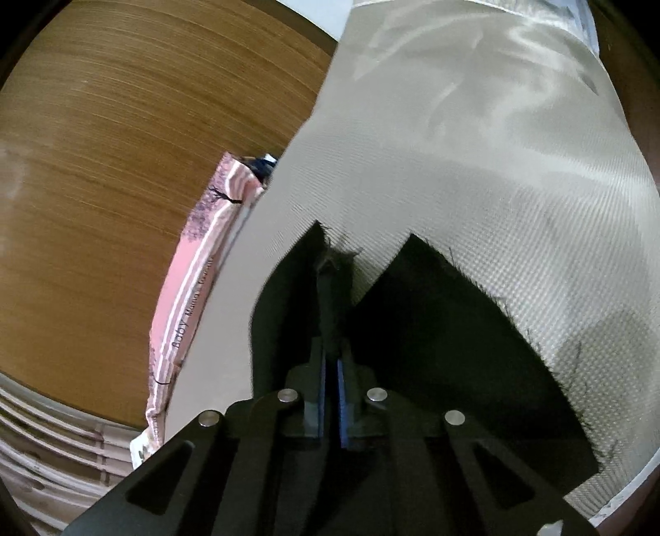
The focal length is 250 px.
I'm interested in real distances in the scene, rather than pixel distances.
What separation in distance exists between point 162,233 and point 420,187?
669 mm

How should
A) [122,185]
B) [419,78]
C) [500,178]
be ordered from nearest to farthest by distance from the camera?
[500,178]
[419,78]
[122,185]

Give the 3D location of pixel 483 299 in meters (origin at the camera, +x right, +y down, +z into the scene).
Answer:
(0.087, 0.012, 0.121)

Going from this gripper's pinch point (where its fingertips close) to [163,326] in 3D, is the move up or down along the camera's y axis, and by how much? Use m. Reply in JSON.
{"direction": "down", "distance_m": 0.091}

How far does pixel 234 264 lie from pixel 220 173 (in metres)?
0.201

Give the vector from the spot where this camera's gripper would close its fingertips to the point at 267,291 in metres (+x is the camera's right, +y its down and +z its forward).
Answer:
(-0.052, -0.025, 0.085)

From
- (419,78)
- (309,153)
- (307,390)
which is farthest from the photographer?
(309,153)

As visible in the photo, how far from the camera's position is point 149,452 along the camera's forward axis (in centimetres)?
68.4

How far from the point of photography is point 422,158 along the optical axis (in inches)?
7.56

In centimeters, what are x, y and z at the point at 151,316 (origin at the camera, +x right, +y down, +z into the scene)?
(-60.1, 13.1, 70.7)

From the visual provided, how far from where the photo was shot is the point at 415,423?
0.202 ft

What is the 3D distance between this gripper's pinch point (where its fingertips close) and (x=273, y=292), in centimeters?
9.8

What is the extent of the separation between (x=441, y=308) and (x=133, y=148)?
702 mm

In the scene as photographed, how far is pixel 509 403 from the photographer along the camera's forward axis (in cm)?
8.3

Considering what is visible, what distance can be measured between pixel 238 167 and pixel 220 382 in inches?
15.54

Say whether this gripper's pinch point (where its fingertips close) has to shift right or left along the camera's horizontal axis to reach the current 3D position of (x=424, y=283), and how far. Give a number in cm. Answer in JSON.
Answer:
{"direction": "right", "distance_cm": 6.0}

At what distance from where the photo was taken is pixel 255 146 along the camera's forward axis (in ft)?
1.848

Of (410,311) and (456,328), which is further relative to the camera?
(410,311)

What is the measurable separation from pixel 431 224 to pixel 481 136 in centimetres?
9.8

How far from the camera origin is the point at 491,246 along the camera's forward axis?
128 millimetres

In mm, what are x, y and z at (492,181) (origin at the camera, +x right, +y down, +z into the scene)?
(112, -66, 135)

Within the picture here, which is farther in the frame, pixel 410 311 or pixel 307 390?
pixel 410 311

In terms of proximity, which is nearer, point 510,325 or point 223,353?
point 510,325

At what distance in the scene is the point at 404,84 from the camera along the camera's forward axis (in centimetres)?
27.6

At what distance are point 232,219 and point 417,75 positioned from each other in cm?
43.9

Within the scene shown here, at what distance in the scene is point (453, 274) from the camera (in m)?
0.137

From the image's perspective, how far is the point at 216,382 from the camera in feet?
1.273
